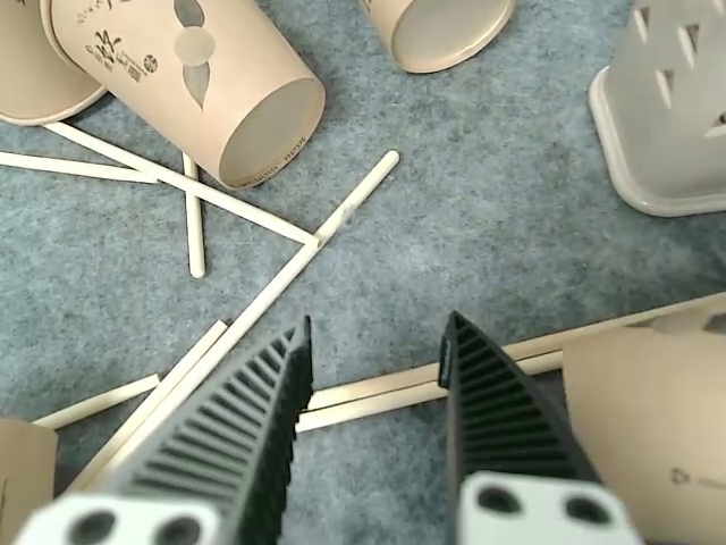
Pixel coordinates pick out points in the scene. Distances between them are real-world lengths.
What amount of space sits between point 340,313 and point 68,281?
11.2 cm

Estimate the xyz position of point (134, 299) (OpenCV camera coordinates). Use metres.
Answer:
(-0.088, 0.010, 0.200)

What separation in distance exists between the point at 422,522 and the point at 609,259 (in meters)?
0.110

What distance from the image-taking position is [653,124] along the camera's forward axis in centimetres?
16.5

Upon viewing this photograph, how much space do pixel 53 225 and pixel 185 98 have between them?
0.304 feet

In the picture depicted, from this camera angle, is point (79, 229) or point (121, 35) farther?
point (79, 229)

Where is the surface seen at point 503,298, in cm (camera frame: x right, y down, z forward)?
(5.1, 0.9, 18.3)

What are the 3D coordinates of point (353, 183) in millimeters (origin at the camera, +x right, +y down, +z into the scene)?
(-3, -37, 208)

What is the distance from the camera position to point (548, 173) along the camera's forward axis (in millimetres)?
199

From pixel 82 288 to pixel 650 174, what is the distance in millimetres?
216

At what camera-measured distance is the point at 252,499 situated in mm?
80

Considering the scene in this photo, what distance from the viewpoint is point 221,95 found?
0.168 metres

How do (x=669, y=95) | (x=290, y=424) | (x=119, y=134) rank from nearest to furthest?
(x=290, y=424) < (x=669, y=95) < (x=119, y=134)

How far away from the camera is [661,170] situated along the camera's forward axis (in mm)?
172

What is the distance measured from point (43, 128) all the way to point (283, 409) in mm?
213

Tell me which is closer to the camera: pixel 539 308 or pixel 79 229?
pixel 539 308

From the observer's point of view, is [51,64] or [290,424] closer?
[290,424]

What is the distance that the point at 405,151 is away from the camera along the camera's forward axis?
0.692ft

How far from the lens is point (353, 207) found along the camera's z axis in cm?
20.0

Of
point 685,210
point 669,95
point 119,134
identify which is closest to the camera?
point 669,95

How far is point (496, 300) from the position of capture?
18.2 centimetres

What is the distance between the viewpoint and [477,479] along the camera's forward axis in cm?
7.6

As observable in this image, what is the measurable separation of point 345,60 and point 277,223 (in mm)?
89
